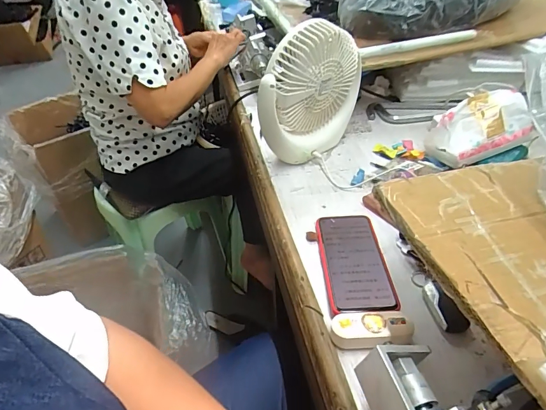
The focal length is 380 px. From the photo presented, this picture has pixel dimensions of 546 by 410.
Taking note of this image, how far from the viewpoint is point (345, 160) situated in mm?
666

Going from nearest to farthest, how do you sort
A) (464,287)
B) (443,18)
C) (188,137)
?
(464,287) < (443,18) < (188,137)

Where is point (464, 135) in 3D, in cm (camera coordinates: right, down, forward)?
(30.1, -11.0, 59.5)

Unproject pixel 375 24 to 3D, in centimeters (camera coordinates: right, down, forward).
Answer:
(19.8, -35.0, 73.2)

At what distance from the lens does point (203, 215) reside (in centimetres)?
153.9

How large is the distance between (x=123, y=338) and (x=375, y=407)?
22.2 cm

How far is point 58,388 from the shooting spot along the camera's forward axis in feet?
0.72

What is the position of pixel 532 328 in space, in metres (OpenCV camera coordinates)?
(0.180, 0.086, 0.261)

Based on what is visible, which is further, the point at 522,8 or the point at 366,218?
the point at 522,8

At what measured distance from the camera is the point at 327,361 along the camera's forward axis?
381mm

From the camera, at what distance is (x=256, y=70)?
0.87 meters

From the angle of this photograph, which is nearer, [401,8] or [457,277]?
[457,277]

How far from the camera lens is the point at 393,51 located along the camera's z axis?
0.69 metres

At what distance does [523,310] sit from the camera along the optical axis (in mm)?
273

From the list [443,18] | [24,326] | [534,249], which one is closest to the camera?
[24,326]

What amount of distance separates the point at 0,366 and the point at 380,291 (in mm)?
359

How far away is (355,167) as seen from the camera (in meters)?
0.64

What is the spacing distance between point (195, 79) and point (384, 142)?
41.3 cm

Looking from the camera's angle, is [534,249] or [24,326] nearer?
[24,326]

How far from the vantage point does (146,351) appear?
334mm

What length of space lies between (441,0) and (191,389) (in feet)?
2.50

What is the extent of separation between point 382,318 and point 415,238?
0.372 feet

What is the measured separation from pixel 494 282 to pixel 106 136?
33.27 inches
